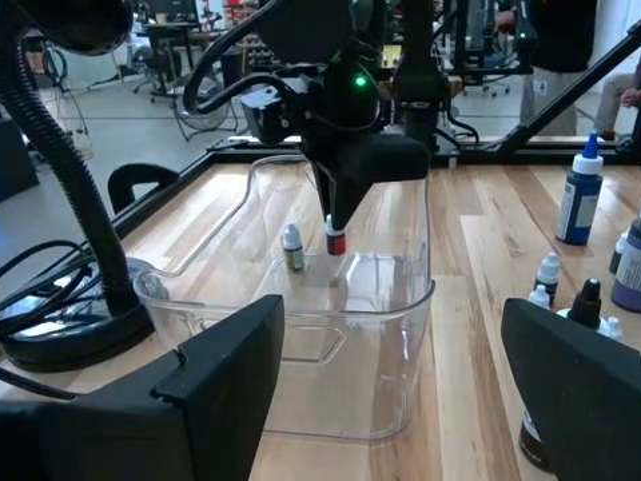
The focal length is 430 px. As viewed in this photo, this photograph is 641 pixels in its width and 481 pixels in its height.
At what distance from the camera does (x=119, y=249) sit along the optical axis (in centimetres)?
36.6

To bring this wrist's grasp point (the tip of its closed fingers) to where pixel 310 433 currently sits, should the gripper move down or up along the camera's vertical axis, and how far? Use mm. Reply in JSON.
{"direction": "down", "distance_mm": 99}

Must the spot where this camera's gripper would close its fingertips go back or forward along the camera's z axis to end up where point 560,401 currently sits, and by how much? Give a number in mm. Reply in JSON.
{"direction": "back", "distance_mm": 30}

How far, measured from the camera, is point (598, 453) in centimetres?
6.7

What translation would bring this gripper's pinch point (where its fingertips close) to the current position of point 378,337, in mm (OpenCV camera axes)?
(11, 33, 125)

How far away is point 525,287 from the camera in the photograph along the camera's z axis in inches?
15.12

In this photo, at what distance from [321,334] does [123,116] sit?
4201 mm

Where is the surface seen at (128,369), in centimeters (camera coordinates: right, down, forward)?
(-14.5, 9.9, 34.4)

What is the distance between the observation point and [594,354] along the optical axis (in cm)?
7.0

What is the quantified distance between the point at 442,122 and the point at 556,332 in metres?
0.71

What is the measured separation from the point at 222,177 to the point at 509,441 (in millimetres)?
598

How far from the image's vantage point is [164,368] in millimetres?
68

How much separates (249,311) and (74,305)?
34.5cm

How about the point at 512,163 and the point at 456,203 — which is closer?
the point at 456,203

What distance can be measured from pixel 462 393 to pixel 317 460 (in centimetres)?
10.6

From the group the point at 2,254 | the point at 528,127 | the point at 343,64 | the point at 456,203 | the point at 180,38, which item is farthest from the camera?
the point at 180,38

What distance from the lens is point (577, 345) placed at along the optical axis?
74 millimetres

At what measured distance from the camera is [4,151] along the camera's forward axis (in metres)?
2.79

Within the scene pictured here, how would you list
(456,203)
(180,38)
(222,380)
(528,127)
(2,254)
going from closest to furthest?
(222,380) < (456,203) < (528,127) < (2,254) < (180,38)

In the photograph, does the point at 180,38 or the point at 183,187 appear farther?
the point at 180,38

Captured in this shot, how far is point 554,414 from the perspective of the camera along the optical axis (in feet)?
0.26

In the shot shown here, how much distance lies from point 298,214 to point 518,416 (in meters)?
0.38

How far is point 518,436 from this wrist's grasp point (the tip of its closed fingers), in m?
0.20

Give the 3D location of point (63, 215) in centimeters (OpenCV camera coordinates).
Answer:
(-141.7, -13.6, 253.6)

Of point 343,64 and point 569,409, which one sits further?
point 343,64

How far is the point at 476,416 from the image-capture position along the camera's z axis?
26.4cm

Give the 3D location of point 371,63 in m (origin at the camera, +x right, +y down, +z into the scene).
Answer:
(0.041, -0.137, 0.334)
